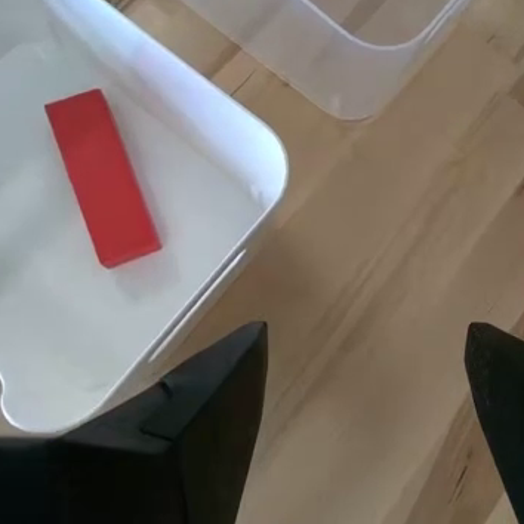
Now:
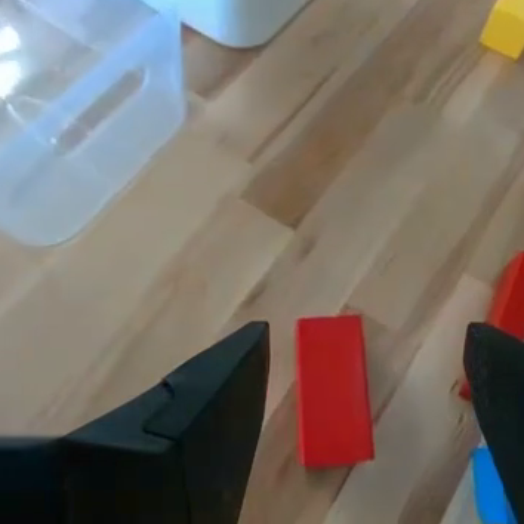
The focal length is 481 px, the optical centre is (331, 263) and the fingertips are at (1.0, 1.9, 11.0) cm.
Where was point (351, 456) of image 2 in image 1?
out of view
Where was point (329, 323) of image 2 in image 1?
out of view
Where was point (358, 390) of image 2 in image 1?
out of view
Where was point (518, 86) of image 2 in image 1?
out of view
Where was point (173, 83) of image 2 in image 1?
out of view
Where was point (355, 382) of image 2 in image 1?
out of view
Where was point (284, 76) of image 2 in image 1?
out of view
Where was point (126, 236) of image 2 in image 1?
[415, 119]
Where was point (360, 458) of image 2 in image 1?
out of view
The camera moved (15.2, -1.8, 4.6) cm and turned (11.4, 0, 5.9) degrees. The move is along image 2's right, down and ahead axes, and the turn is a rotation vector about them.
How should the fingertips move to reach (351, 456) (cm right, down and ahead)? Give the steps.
Match in image 1: out of view, so can't triangulate
Depth by eye ≈ 18.8 cm
Right of the camera = (x - centre x) × depth / focal length = (351 - 331) × 18.8 / 481 = 0.8 cm
Down from the camera = (y - centre y) × depth / focal length = (456 - 263) × 18.8 / 481 = 7.5 cm
Offset = (right, down, depth) - fingertips = (0.8, 7.5, 18.8) - (1.0, 1.9, 11.0) = (-0.2, 5.6, 7.8) cm
Between the fingers? no
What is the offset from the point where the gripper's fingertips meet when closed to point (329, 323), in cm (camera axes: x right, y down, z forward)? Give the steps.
Match in image 1: out of view, so can't triangulate
Depth by eye ≈ 21.0 cm
Right of the camera = (x - centre x) × depth / focal length = (329 - 331) × 21.0 / 481 = -0.1 cm
Down from the camera = (y - centre y) × depth / focal length = (323 - 263) × 21.0 / 481 = 2.6 cm
Offset = (right, down, depth) - fingertips = (-0.1, 2.6, 21.0) - (1.0, 1.9, 11.0) = (-1.1, 0.7, 10.0) cm
Between the fingers? no
